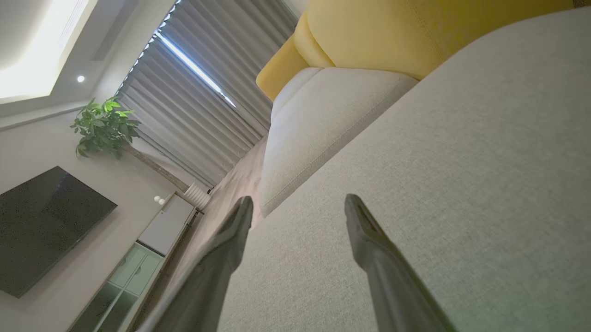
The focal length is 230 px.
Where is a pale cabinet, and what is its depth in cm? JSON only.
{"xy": [153, 240], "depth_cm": 226.8}
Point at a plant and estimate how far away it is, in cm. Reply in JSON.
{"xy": [104, 124], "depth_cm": 272.1}
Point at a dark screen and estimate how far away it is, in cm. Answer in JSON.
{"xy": [42, 225], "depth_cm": 183.5}
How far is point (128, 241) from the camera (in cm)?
241.2
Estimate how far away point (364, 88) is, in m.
0.622
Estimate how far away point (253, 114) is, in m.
3.573
